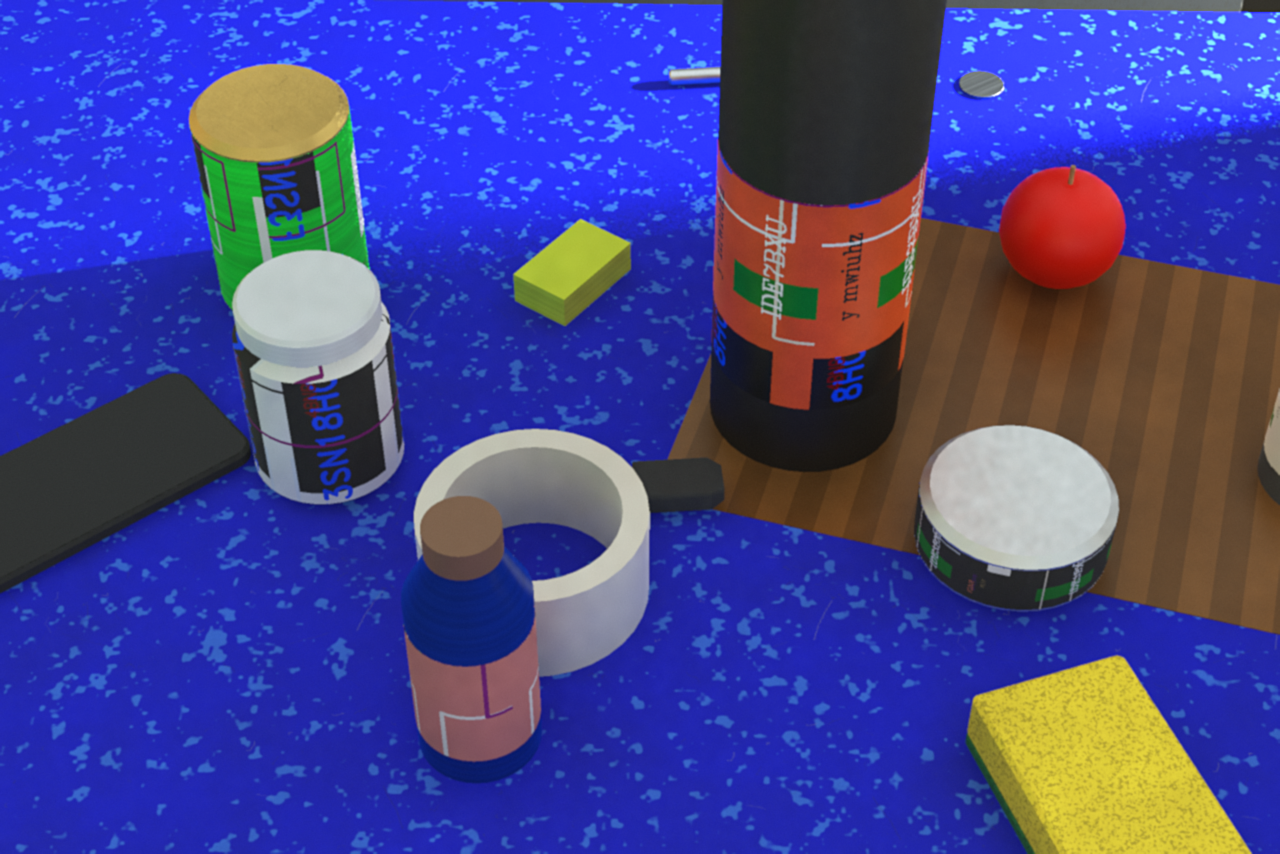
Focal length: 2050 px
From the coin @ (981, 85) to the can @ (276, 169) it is 42.1 centimeters.
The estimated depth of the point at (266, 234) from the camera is 95.9 centimeters.
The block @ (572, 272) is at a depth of 101.0 centimeters.
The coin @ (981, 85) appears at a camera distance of 114.6 centimeters.
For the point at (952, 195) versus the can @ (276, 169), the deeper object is the point at (952, 195).
